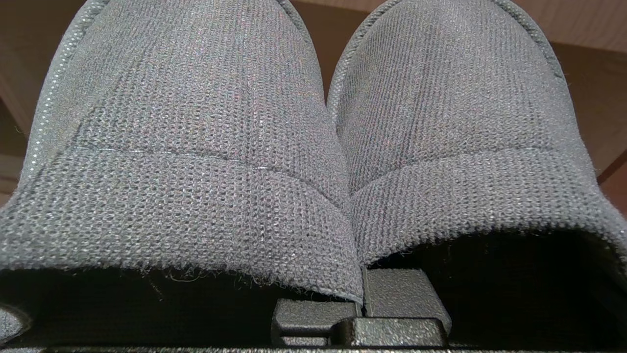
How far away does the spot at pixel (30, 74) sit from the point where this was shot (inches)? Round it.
26 in
